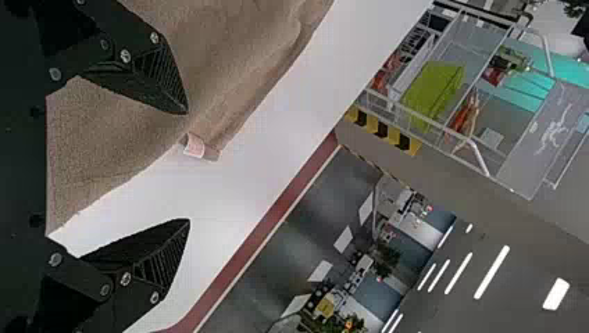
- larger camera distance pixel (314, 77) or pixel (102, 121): pixel (314, 77)
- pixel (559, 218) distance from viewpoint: 183 cm
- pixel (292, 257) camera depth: 438 cm
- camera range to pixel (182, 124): 29 cm
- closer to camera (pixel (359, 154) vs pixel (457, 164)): pixel (457, 164)
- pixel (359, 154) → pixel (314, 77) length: 266 cm
